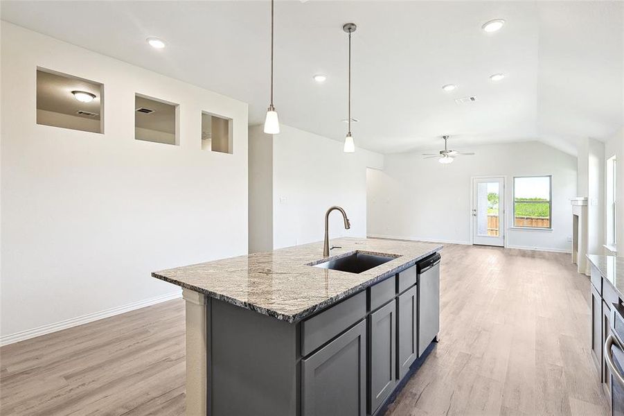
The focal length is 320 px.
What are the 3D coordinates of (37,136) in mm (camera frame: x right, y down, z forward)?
(-2506, -647, 2949)

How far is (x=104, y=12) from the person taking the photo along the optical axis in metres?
2.64

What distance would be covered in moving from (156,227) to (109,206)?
0.57 metres

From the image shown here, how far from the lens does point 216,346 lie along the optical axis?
1578mm

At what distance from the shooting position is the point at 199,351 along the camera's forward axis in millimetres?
1621

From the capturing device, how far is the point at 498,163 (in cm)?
848

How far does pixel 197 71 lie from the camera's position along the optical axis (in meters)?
3.76

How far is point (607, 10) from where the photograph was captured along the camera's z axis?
7.09 feet

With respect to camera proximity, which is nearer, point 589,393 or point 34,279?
point 589,393

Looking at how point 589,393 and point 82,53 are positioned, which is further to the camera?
point 82,53

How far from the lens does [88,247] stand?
3.29 meters

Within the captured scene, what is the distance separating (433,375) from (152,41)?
3755mm

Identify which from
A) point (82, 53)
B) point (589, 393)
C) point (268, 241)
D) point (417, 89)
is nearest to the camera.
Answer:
point (589, 393)

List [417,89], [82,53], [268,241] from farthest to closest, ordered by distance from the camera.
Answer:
1. [268,241]
2. [417,89]
3. [82,53]

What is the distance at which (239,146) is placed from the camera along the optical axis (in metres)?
4.84

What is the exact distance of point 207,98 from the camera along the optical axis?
441cm

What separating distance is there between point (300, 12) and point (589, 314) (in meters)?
4.21

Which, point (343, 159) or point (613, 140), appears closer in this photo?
point (613, 140)

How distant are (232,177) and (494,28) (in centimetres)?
353

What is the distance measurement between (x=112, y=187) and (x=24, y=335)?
1.53m

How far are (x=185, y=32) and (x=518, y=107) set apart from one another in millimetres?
4925

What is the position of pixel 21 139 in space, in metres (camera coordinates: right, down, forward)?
(-2.57, -0.61, 2.86)

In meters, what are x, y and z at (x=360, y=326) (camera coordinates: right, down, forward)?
(0.24, 0.60, 1.63)
